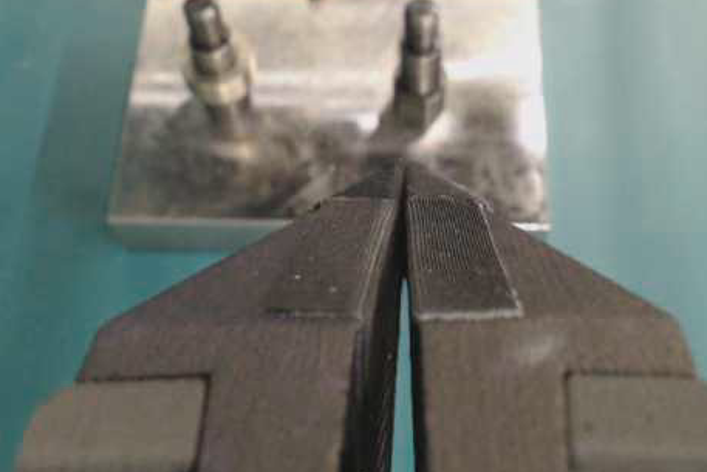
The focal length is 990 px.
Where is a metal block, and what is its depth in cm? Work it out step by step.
Location: (198, 184)
Endpoints: (126, 116), (545, 124)
Apparent span = √((545 − 126)² + (124 − 116)²) = 419 px
Actual span ≈ 14.5 cm
Distance from the camera = focal length × actual span ÷ apparent span = 990 × 14.5 ÷ 419 = 34.3 cm
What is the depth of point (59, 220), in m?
0.347
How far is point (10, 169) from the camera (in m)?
0.357
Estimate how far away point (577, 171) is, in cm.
35.8
